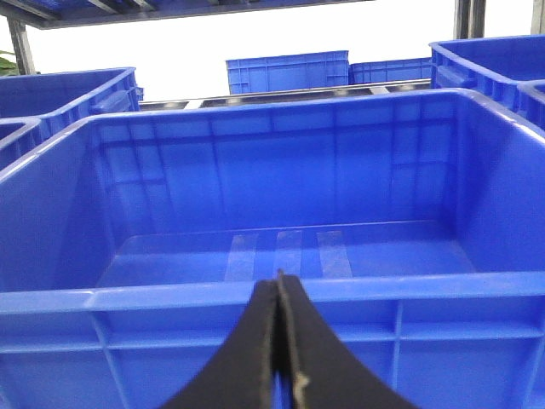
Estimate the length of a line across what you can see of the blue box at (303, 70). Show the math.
Physical size ≈ 42.6 cm
Edge pixels: (228, 77), (347, 67)
Apparent size = √((347 - 228)² + (77 - 67)²) = 119 px
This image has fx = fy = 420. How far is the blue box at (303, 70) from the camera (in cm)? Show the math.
Depth = focal length · physical size / apparent size = 420 · 42.6 / 119 = 150.4 cm
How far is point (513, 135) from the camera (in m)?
0.351
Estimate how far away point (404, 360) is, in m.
0.205
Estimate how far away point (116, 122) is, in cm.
47.7
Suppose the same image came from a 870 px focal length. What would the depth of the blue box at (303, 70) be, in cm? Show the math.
Depth = focal length · physical size / apparent size = 870 · 42.6 / 119 = 311.4 cm
